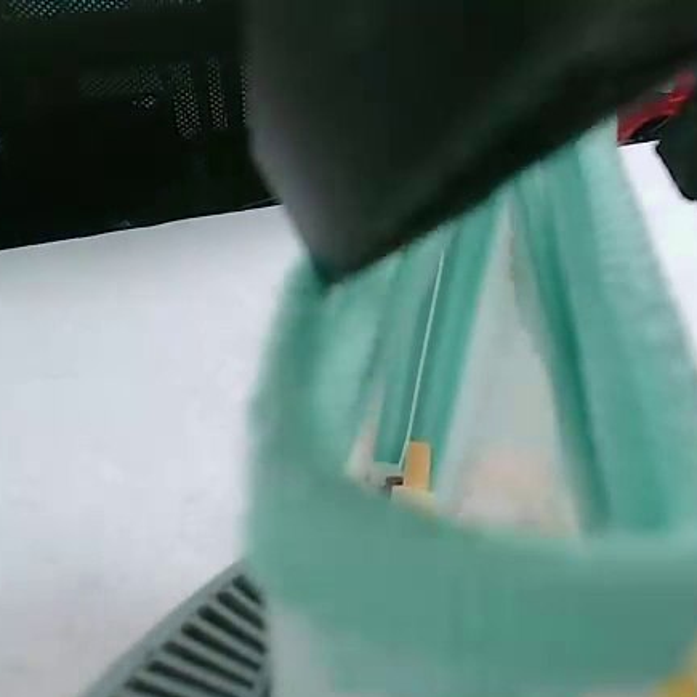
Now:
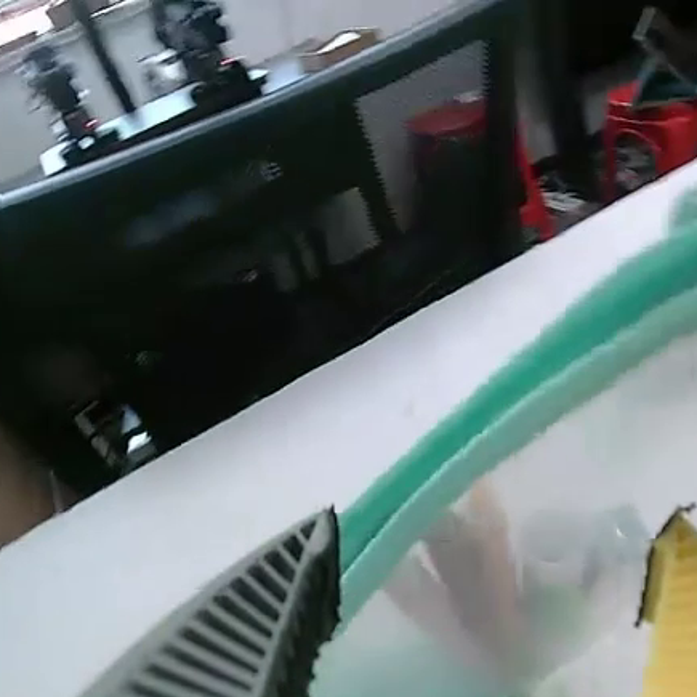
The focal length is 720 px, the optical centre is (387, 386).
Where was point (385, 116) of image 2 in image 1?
out of view
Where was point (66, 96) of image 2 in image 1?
out of view
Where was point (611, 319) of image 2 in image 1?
moved
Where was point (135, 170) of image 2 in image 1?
out of view
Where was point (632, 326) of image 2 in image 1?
moved
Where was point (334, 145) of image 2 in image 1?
out of view
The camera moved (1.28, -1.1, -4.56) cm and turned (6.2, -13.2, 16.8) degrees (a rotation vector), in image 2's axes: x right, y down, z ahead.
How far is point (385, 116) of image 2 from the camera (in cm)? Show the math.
Match in image 1: out of view, so can't triangulate
Depth by eye ≈ 61.1 cm
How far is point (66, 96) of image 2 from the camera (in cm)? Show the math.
Match in image 1: out of view, so can't triangulate
Depth by eye ≈ 113.5 cm
